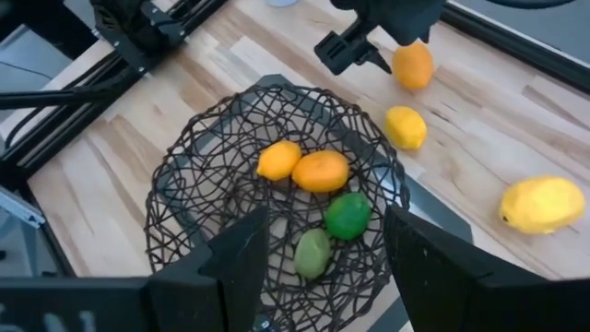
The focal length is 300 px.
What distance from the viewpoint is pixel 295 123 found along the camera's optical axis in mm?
496

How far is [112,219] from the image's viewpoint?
507 millimetres

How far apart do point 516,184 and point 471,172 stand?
61mm

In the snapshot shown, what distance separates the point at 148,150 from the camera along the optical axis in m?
0.540

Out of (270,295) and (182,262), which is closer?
(182,262)

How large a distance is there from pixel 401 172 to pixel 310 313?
220 millimetres

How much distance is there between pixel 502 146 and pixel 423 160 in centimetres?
10.8

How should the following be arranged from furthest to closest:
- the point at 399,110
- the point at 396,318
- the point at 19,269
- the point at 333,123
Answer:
1. the point at 19,269
2. the point at 333,123
3. the point at 399,110
4. the point at 396,318

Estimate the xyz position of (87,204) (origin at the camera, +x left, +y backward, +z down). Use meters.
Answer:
(0.376, -0.529, 0.064)

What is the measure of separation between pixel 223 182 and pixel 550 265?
451 millimetres

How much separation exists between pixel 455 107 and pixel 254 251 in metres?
0.454

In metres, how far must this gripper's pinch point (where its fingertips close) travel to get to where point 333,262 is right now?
0.313

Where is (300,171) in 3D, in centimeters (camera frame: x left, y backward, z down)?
(-0.3, -40.6, 0.5)

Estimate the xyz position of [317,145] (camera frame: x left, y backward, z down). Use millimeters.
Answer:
(-30, -463, -36)

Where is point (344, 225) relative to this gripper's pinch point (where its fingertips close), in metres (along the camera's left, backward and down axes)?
(-0.047, -0.262, 0.052)

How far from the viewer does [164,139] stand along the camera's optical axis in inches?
21.31

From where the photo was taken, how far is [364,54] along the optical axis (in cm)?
35.1

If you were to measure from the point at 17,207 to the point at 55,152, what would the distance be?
4.83 inches

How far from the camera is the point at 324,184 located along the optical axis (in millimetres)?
395

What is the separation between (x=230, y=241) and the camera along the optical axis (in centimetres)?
7.5

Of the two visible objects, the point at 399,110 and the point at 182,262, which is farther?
the point at 399,110

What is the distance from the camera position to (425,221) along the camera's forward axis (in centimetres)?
9.0

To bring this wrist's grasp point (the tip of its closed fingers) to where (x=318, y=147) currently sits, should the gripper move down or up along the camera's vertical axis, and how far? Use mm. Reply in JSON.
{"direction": "up", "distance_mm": 52}

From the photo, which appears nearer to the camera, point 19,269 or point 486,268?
point 486,268

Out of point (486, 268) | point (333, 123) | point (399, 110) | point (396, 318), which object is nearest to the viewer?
point (486, 268)

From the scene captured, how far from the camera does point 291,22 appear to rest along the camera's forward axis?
0.573m

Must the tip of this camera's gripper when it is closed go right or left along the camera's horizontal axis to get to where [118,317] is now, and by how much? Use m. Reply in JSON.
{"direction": "left", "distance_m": 0.033}
